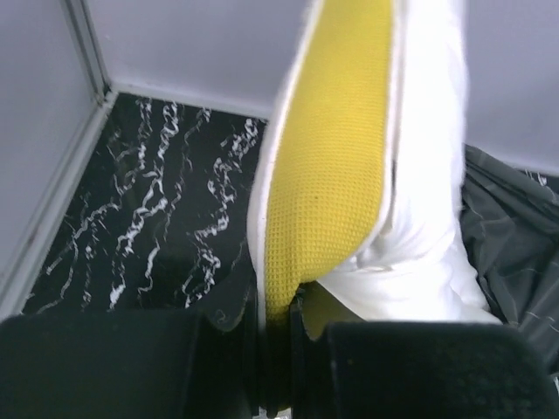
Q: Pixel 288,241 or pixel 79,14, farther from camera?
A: pixel 79,14
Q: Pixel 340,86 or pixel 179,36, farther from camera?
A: pixel 179,36
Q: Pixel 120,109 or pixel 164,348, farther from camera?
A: pixel 120,109
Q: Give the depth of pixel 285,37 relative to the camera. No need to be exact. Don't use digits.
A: fifty-nine centimetres
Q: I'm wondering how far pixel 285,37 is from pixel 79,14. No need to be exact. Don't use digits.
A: thirty-five centimetres
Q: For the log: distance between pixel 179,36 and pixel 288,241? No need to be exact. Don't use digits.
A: sixty-three centimetres
